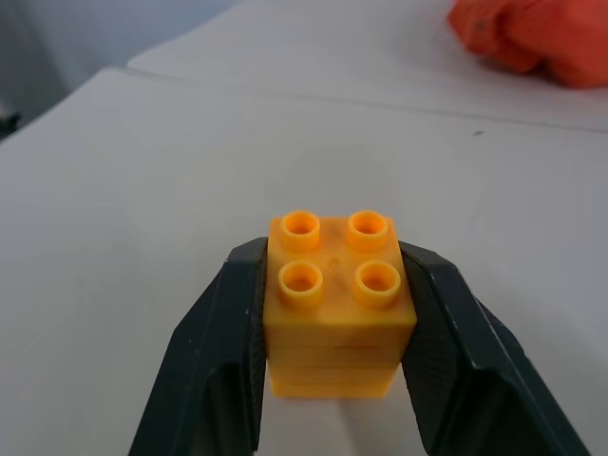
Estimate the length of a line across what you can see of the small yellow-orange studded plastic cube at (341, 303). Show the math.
Actual size ≈ 4.3 cm
Edges: (341, 218), (341, 397)
Size in the image = 397 − 218 = 179 px
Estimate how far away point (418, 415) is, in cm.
7.8
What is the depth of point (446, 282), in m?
0.073
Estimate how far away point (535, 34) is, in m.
0.226
